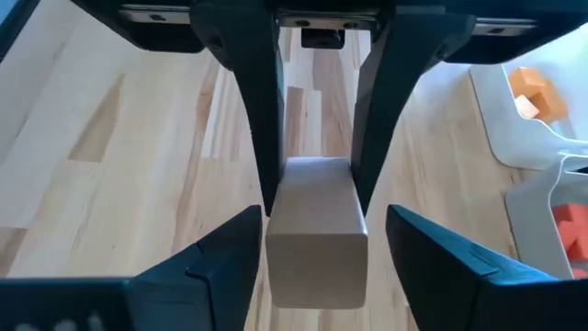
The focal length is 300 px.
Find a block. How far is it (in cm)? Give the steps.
Position in the image: (525, 78)
Edges: (516, 70), (534, 94)
Size in pixels = sqrt((534 - 516)**2 + (94 - 70)**2) = 30 px
Actual size ~ 4.3 cm
Depth = focal length * actual size / size in pixels = 300 * 4.3 / 30 = 43.0 cm
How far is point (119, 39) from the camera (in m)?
0.364
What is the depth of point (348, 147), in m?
0.362
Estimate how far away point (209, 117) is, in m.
0.342
